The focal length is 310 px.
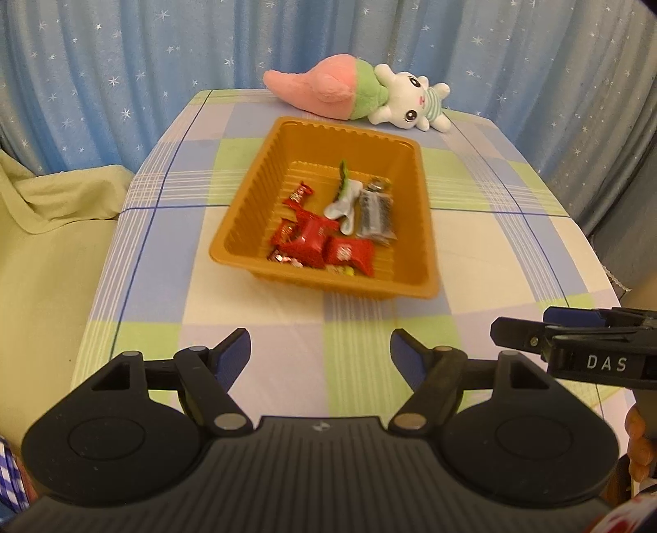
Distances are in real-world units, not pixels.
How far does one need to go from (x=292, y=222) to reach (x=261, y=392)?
193mm

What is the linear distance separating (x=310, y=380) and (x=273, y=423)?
0.714 ft

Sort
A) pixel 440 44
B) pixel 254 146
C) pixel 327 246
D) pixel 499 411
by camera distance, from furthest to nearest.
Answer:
pixel 440 44 → pixel 254 146 → pixel 327 246 → pixel 499 411

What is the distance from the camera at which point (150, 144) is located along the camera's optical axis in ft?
2.57

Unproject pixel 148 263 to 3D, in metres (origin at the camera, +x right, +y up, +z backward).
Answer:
(-0.202, -0.004, -0.321)

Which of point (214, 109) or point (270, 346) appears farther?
point (214, 109)

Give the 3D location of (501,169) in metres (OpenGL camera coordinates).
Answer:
(0.372, 0.185, -0.529)

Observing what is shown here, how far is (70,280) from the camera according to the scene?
0.64 m

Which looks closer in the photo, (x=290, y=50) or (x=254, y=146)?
(x=254, y=146)

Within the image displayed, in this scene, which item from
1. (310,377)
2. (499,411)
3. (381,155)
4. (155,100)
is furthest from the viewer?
(155,100)

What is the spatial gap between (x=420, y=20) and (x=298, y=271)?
72.1 cm

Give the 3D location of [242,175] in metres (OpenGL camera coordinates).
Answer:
(-0.115, 0.125, -0.428)

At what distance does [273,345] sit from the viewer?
28.2 cm

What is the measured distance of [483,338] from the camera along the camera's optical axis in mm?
303

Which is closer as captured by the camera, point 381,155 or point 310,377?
point 310,377

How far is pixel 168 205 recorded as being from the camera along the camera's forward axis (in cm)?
38.1

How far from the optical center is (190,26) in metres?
0.53

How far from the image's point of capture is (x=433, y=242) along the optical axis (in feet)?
0.97

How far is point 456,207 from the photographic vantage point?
0.43 m

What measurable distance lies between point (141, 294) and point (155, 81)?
0.67m

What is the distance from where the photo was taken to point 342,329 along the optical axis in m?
0.30

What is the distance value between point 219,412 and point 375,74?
60.6cm

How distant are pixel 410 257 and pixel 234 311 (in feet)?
0.63
